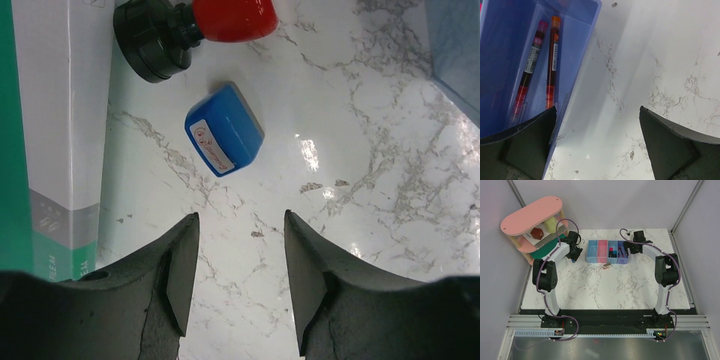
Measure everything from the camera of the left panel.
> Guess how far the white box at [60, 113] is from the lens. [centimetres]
The depth is 16 cm.
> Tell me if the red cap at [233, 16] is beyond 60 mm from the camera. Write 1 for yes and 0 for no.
1
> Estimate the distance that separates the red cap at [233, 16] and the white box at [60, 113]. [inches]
Estimated: 4 in.
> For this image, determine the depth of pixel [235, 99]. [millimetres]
Roughly 167 mm.
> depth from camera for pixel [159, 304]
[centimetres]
It's 8 cm away.
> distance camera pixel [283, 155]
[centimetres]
It's about 20 cm away.
